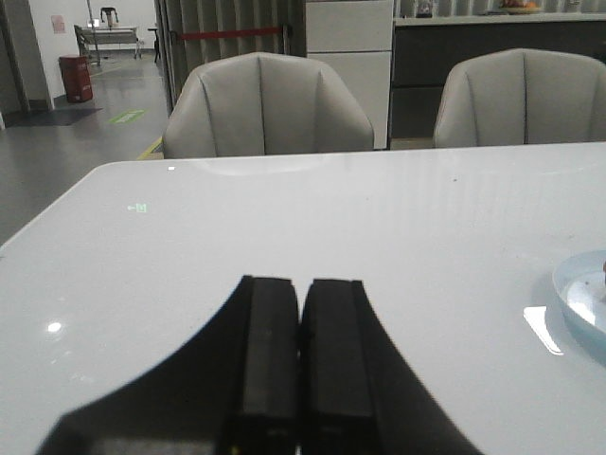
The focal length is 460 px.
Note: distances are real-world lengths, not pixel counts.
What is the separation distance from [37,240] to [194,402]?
616 mm

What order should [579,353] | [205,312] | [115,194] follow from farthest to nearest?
1. [115,194]
2. [205,312]
3. [579,353]

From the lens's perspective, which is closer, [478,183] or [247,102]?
[478,183]

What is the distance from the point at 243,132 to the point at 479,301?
0.824m

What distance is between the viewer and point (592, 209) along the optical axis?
628mm

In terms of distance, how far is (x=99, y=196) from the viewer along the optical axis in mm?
734

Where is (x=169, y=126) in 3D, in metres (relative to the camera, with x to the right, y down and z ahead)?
(-0.306, -0.181, 1.058)

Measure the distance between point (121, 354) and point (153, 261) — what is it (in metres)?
0.161

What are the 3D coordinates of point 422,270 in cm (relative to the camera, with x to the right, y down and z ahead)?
(12.6, 6.8, 49.4)

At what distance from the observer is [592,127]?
1.037 metres

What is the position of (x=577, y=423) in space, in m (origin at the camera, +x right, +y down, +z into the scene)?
(0.180, 0.142, 0.307)

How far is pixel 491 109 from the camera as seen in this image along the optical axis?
1068mm

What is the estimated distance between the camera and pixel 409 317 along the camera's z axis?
1.379 ft

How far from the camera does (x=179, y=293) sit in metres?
0.470

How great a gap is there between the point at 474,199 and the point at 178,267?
424mm

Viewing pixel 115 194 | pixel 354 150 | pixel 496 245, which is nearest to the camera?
pixel 496 245

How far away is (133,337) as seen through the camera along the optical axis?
40.7 cm

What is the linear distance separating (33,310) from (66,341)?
7.4 cm

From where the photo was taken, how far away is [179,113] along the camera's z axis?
3.515 ft

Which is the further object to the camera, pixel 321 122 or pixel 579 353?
pixel 321 122

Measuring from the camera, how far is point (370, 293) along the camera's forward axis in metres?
0.458

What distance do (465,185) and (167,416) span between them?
0.721m

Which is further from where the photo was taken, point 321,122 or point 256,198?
point 321,122
